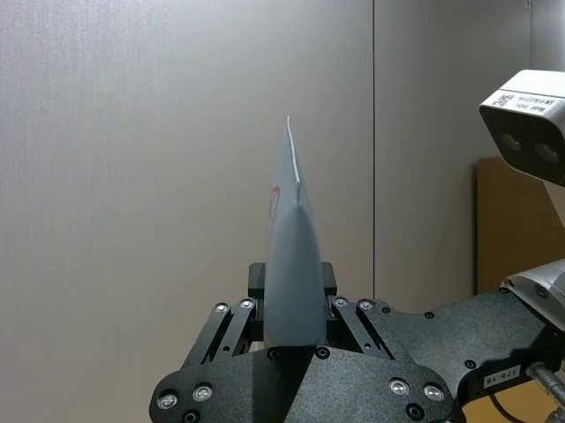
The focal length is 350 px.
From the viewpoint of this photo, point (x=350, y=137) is 622 mm away.
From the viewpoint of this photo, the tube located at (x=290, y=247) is 143 mm away.
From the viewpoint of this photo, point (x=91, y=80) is 357 mm away.
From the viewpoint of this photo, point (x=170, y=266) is 411 mm away.
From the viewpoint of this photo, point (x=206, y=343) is 146 mm away.
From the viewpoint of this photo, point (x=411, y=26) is 745 mm away.
